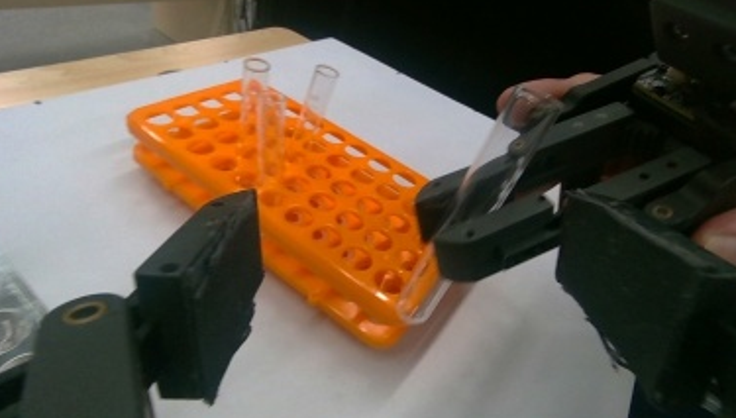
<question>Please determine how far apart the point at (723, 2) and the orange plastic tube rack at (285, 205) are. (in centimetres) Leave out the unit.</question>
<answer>22</answer>
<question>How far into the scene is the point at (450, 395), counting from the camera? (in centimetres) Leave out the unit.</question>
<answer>24</answer>
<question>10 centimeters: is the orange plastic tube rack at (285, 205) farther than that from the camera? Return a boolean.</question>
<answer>True</answer>
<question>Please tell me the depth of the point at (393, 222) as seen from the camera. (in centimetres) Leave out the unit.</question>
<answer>28</answer>
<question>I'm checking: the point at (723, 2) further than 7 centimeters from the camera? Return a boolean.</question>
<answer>True</answer>
